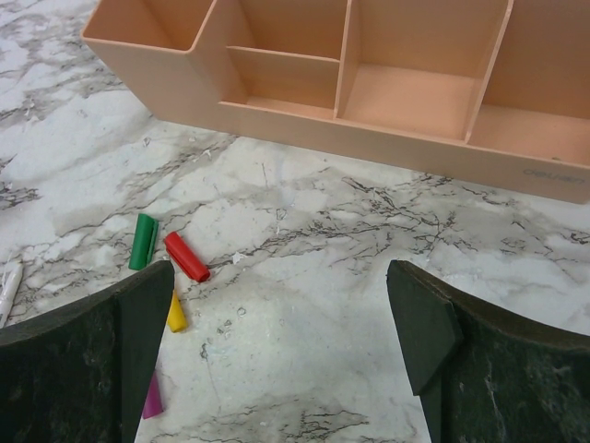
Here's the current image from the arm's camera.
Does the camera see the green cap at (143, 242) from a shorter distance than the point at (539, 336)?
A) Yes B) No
B)
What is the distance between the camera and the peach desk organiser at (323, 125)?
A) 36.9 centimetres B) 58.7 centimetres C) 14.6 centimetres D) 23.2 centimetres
D)
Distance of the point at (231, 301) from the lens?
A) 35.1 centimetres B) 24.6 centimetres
B)
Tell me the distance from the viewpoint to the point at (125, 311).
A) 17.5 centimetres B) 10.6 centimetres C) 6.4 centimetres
B)
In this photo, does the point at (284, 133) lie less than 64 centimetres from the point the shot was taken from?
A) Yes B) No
A)
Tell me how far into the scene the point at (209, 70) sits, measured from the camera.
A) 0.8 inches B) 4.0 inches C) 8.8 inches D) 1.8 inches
C)
